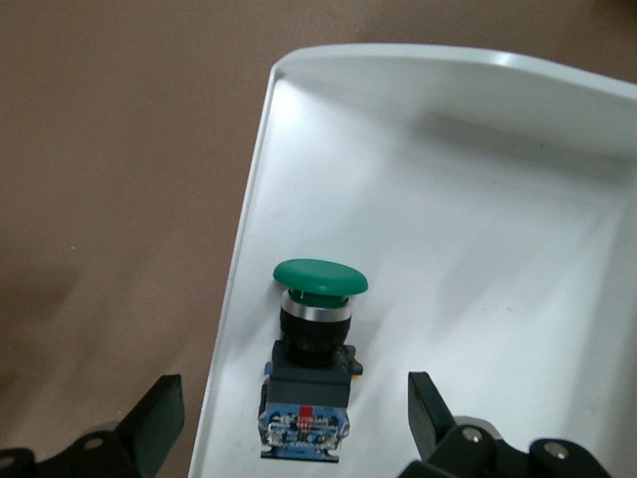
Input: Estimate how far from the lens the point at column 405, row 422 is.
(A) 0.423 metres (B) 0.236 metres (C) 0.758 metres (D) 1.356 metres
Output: B
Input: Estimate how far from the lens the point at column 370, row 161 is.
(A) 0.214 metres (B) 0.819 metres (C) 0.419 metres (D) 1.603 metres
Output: A
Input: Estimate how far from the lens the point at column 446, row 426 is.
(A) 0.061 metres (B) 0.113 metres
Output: B
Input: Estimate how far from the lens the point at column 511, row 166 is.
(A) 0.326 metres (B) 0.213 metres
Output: B
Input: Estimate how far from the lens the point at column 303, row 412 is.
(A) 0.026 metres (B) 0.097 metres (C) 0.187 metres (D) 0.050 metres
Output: C
